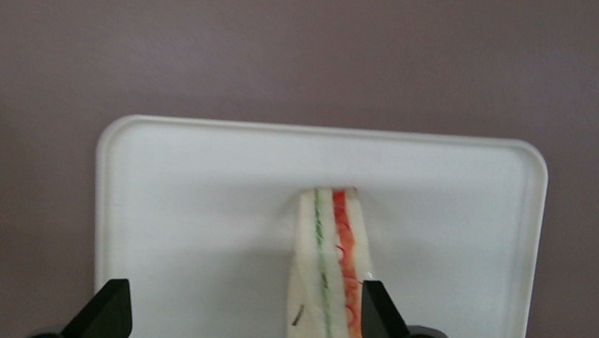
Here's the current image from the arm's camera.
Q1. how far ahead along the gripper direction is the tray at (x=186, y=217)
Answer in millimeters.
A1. 167 millimeters

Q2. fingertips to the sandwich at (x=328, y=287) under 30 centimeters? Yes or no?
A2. Yes

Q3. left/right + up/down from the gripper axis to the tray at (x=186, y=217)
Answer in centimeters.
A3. Left by 6.5 centimeters, then down by 2.3 centimeters

